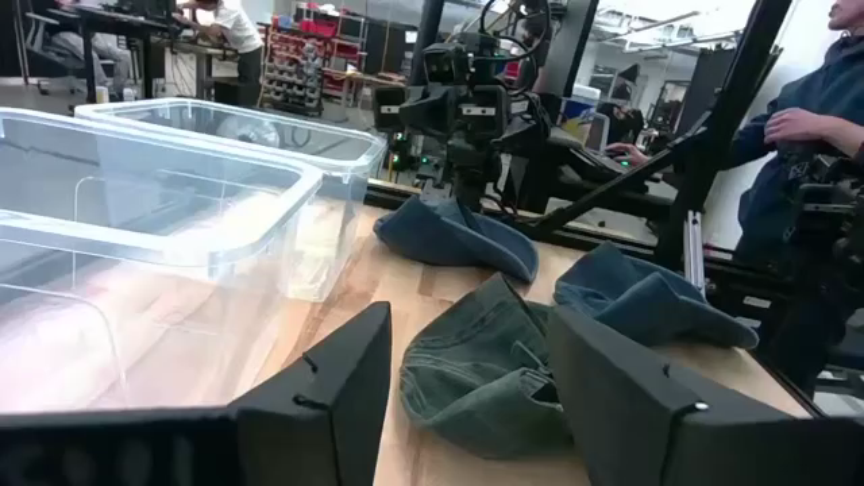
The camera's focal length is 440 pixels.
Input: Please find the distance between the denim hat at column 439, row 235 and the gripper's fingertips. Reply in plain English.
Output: Distance from the fingertips to the denim hat at column 439, row 235: 416 mm.
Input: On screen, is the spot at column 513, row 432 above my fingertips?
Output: No.
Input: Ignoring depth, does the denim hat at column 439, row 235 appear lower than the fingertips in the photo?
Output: No.
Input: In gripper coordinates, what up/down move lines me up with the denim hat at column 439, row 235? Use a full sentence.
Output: Move 112 mm down.
